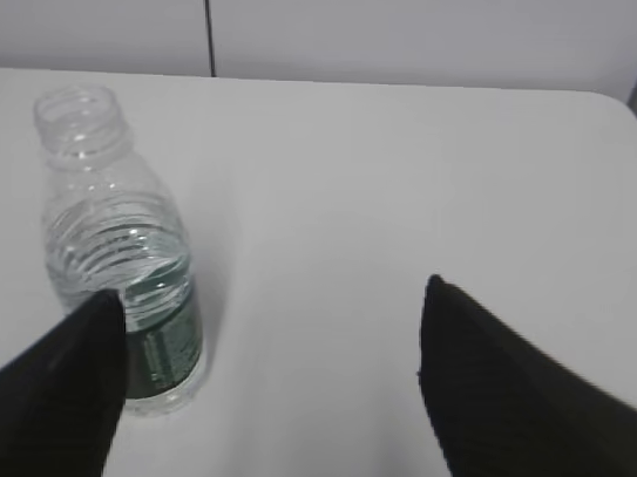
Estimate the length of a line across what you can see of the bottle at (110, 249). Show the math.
Physical size ≈ 5.7 cm
Endpoints: (48, 274), (181, 222)
Size in pixels = sqrt((181 - 48)^2 + (274 - 222)^2) = 143 px
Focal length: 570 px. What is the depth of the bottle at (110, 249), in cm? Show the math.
Distance from the camera = focal length * physical size / size in pixels = 570 * 5.7 / 143 = 22.7 cm
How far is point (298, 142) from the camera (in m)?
0.473
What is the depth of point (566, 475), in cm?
7.2
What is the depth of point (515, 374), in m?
0.085
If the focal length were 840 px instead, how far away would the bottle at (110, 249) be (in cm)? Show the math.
Distance from the camera = focal length * physical size / size in pixels = 840 * 5.7 / 143 = 33.5 cm
